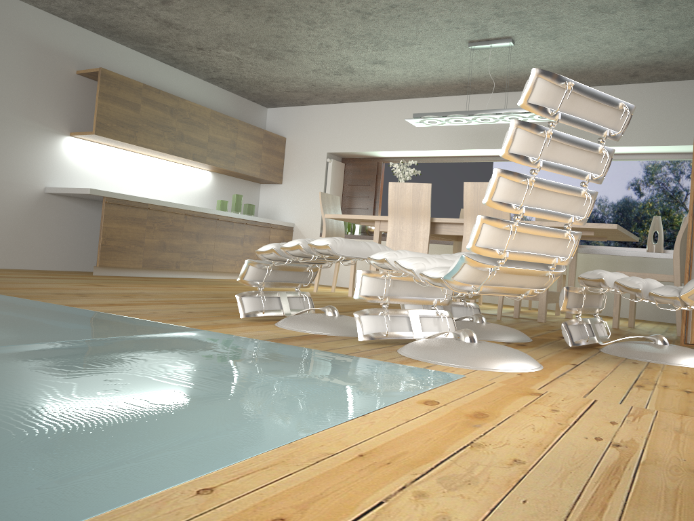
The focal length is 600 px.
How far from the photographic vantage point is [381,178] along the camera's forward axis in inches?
322

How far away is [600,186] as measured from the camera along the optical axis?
22.3 feet

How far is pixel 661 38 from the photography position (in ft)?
16.7

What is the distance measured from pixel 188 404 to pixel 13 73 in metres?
5.34

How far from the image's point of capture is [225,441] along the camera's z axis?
1.04 metres

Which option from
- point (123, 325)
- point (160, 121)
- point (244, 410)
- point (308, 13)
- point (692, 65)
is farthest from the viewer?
point (160, 121)

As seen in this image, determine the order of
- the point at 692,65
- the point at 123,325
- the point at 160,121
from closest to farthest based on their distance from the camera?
the point at 123,325
the point at 692,65
the point at 160,121

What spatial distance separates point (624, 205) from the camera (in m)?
6.66

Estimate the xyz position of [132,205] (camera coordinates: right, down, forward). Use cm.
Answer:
(-212, -37, 592)

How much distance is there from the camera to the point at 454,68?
6.32m

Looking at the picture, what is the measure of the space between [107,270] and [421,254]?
4.23 meters

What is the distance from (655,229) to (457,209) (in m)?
2.29

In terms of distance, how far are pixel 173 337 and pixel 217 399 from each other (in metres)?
0.93

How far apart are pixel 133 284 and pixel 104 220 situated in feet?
3.63

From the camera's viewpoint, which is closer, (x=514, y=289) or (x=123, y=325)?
(x=514, y=289)

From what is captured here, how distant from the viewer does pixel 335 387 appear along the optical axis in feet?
5.11

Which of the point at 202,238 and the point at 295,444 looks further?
the point at 202,238

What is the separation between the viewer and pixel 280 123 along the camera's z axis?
856cm

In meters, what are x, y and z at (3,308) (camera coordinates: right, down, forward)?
(-1.49, 0.29, 2.61)

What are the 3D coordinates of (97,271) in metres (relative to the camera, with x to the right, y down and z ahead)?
(-2.36, 0.27, 5.70)

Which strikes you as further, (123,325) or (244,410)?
(123,325)

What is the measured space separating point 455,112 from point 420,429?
15.5ft

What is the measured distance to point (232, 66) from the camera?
22.6ft
